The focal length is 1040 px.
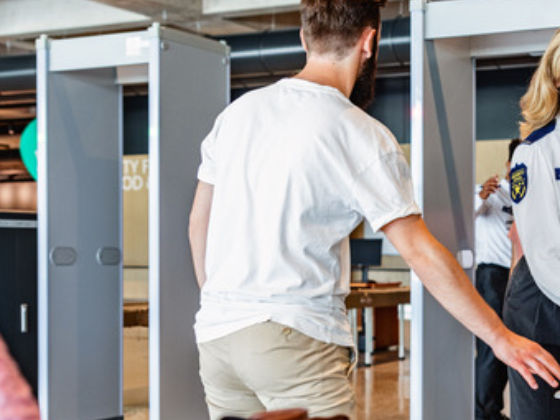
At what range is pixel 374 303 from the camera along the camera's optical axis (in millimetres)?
7696

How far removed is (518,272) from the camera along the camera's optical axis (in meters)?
2.44

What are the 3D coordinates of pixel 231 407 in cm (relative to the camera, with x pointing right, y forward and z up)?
(-10, 216, -41)

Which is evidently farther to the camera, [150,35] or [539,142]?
[150,35]

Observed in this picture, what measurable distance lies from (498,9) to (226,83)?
2.07 meters

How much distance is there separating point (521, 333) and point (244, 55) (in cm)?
720

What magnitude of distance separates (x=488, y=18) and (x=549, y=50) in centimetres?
131

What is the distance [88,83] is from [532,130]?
3.71 metres

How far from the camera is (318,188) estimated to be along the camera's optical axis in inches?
77.9

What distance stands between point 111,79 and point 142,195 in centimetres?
873

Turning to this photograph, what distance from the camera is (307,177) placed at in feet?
6.46

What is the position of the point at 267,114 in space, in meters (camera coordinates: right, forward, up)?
(-0.02, 2.05, 0.19)

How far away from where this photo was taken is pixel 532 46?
12.4ft

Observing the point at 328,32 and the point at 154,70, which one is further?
the point at 154,70

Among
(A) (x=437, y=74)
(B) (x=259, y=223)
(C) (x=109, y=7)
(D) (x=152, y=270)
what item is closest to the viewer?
(B) (x=259, y=223)

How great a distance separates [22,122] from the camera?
1656 cm

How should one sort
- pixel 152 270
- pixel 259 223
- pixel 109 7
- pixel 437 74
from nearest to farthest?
pixel 259 223
pixel 437 74
pixel 152 270
pixel 109 7

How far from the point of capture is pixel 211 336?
2083 mm

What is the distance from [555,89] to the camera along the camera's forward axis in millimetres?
2373

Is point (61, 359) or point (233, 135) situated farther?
point (61, 359)

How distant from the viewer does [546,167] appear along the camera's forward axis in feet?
7.59

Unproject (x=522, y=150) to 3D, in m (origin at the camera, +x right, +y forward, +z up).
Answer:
(0.56, 2.37, 0.14)

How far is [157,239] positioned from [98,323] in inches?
42.1
